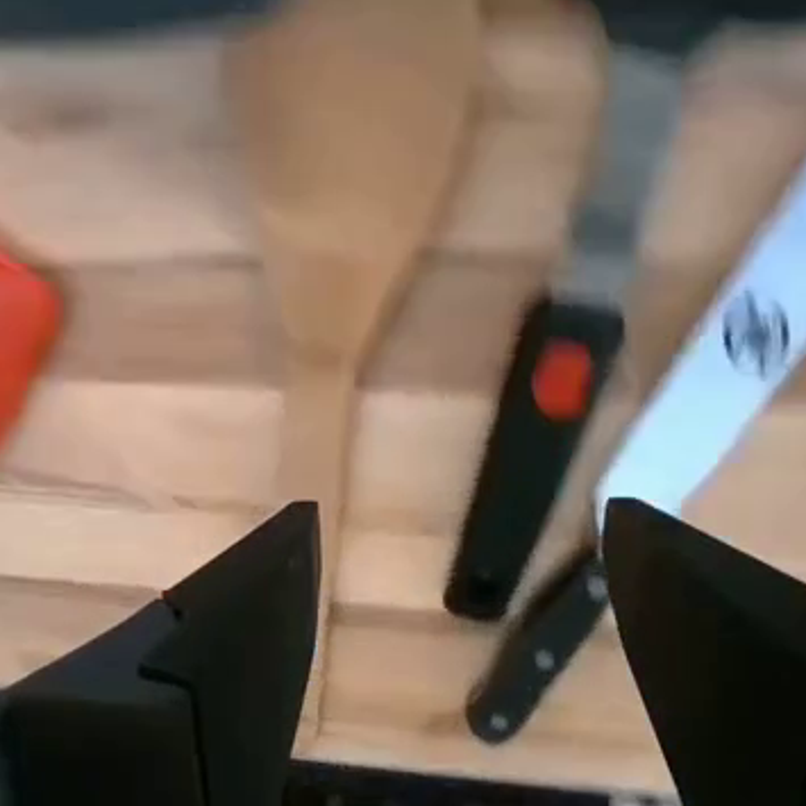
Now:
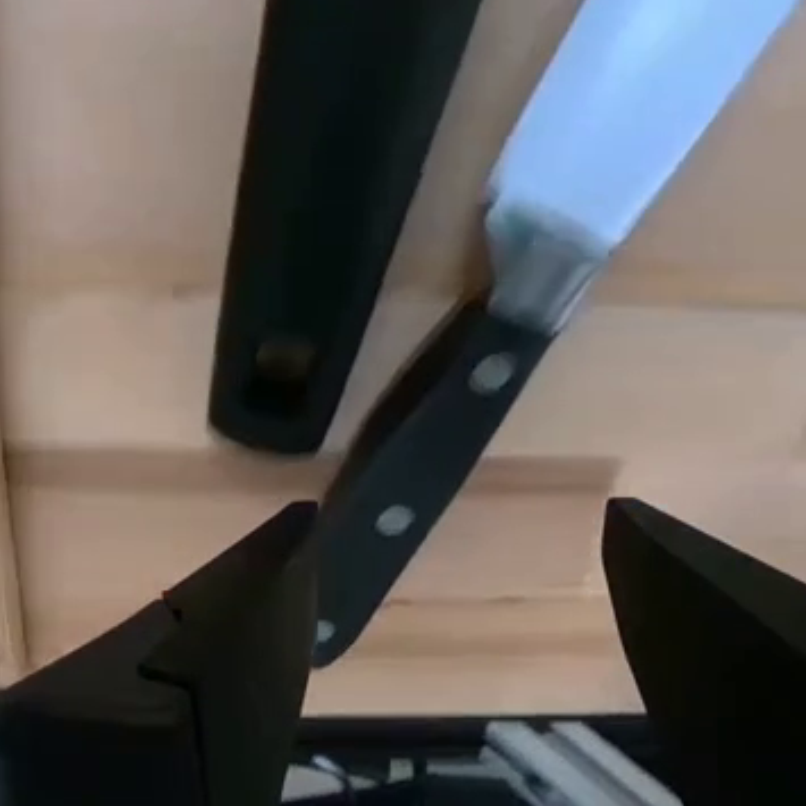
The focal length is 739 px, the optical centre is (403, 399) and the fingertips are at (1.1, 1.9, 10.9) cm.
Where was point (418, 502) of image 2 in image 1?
[556, 649]
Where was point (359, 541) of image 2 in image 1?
[527, 672]
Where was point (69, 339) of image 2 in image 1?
[374, 551]
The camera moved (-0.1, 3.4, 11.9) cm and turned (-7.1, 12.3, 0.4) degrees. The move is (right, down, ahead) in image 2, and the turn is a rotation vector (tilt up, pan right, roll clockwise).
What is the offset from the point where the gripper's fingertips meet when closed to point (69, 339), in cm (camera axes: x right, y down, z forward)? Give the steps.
In image 1: (374, 551)
Lens distortion: small
Without the rotation = (374, 551) rotated by (7.1, -12.3, -0.4) degrees = (214, 461)
Parallax in x = 214 - 69 = 145 px
Pixels from centre = 214 - 403 = -189 px
Depth = (focal length · move right - pixels from centre · move ahead) / parallax = (739 · (-0.1) - (-189) · 11.9) / 145 = (-73.9 - (-2249.1)) / 145 = 2175.2 / 145 = 15.0 cm
Right of the camera = (x - centre x) · depth / focal length = (69 - 403) · 15.0 / 739 = -6.8 cm
Down from the camera = (y - centre y) · depth / focal length = (339 - 399) · 15.0 / 739 = -1.2 cm
From the fingertips = (right, down, depth) - fingertips = (-6.8, -1.2, 15.0) - (1.1, 1.9, 10.9) = (-7.9, -3.1, 4.1) cm
Would the fingertips close on that exact spot? no
